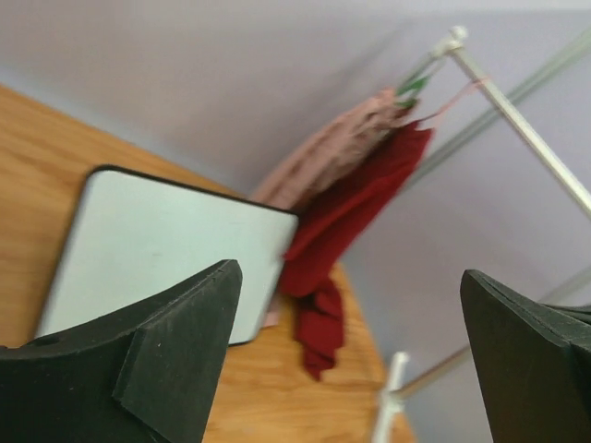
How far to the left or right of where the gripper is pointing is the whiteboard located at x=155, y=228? 207 millimetres left.
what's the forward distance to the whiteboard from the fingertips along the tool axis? Approximately 178 millimetres.
